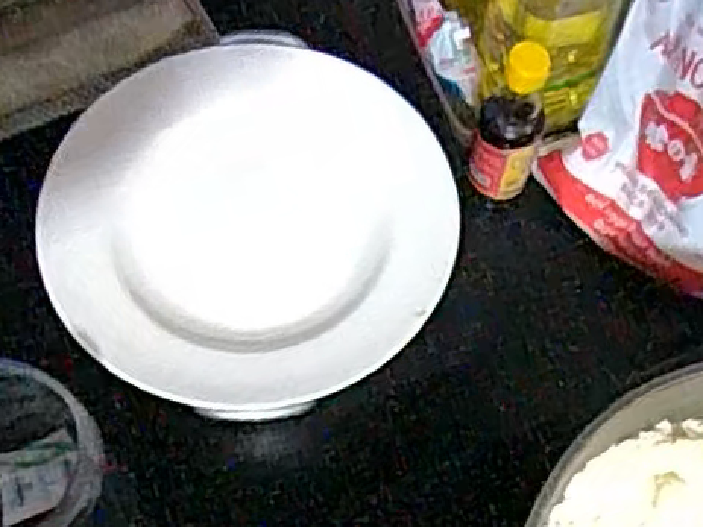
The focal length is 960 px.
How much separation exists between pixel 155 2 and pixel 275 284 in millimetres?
261

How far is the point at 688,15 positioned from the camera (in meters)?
0.541

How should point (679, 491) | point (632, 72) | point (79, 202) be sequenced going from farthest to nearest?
point (632, 72)
point (79, 202)
point (679, 491)

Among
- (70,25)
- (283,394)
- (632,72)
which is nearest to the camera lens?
(283,394)

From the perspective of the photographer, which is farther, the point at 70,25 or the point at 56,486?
the point at 70,25

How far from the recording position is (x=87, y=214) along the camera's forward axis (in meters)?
0.524

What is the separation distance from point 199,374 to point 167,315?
1.62 inches

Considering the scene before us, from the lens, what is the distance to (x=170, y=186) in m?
0.540

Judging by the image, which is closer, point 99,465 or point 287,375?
point 287,375

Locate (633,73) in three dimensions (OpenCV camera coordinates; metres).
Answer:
(0.173, -0.116, 0.582)

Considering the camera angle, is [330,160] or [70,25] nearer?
[330,160]

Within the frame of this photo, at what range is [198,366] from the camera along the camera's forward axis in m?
0.490

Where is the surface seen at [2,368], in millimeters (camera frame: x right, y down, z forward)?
(-155, 47, 441)

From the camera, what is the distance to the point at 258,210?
536mm

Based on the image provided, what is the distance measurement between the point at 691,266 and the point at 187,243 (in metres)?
0.306

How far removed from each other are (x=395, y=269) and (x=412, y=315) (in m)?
0.032

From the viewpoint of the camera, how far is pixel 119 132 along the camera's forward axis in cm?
55.1

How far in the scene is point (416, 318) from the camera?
48.7 centimetres

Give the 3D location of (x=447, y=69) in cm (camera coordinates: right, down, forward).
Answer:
(6.5, -13.1, 65.2)

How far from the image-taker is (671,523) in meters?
0.413

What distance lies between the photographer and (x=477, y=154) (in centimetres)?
59.2

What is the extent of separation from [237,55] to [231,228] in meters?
0.109

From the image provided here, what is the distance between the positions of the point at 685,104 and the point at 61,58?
1.338ft
